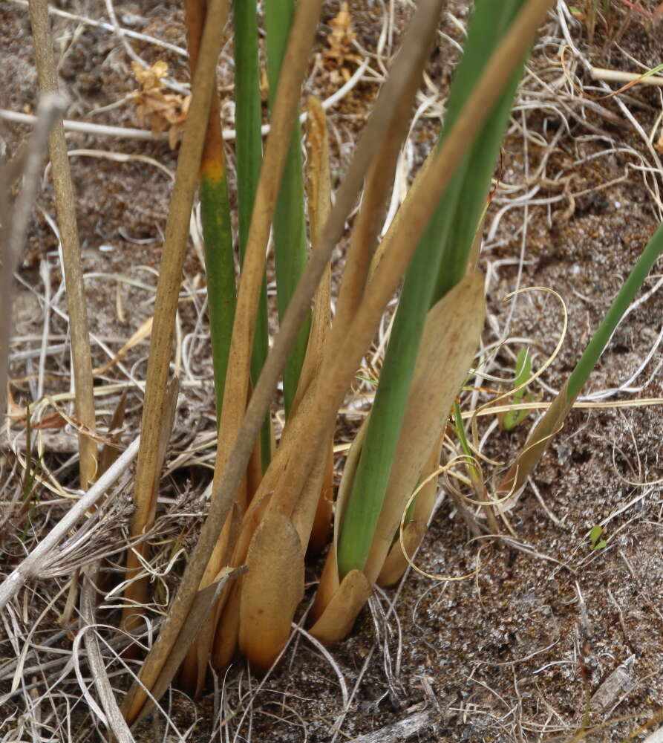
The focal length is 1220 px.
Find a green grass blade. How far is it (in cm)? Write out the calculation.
Pixel: (217, 266)
Endpoints: (211, 152), (217, 422)
Apparent span = √((217 − 211)² + (422 − 152)²) = 270 px
Real span ≈ 3.6 cm
Distance = focal length × real span ÷ apparent span = 1220 × 3.6 ÷ 270 = 16.3 cm
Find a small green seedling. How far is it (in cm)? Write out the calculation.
Pixel: (467, 449)
Endpoints: (454, 401), (479, 492)
Apparent span = √((479 − 454)² + (492 − 401)²) = 94 px
Real span ≈ 1.5 cm
Distance = focal length × real span ÷ apparent span = 1220 × 1.5 ÷ 94 = 19.5 cm
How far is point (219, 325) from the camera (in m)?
0.170
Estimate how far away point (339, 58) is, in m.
0.272
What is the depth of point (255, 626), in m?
0.186
